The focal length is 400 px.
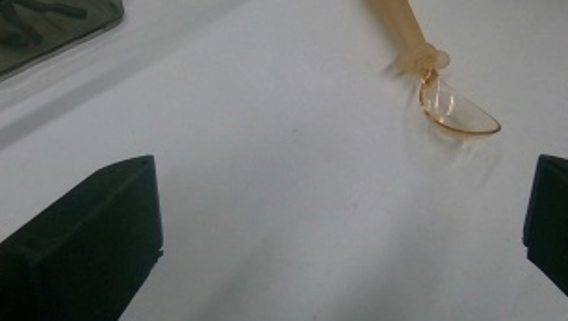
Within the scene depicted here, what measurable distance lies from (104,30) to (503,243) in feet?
0.628

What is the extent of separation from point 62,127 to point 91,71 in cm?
3.1

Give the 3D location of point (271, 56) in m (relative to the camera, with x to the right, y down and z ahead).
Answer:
(-0.005, -0.049, 0.189)

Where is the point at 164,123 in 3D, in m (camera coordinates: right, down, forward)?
(-0.047, -0.015, 0.162)

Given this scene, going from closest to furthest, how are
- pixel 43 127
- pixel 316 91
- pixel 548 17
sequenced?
pixel 43 127 < pixel 316 91 < pixel 548 17

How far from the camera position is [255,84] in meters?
0.178

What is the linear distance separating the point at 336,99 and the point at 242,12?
7.2cm

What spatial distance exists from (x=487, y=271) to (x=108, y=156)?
0.463 ft

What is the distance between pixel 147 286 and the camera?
0.126m

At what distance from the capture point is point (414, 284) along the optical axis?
0.436 ft

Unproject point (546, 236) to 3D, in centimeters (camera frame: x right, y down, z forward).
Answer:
(5.4, 1.6, 8.1)

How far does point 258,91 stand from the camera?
0.176m

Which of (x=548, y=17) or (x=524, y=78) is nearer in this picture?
(x=524, y=78)

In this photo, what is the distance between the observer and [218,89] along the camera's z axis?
0.174m

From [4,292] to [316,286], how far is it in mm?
90

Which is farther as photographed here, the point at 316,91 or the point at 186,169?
the point at 316,91

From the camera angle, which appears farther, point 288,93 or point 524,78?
point 524,78

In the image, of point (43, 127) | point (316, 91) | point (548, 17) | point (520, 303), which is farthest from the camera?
point (548, 17)

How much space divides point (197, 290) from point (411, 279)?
0.069 metres

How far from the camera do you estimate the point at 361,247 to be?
0.139m

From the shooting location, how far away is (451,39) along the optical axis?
0.686ft

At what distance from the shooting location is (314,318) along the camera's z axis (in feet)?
0.410

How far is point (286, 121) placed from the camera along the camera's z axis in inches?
6.60
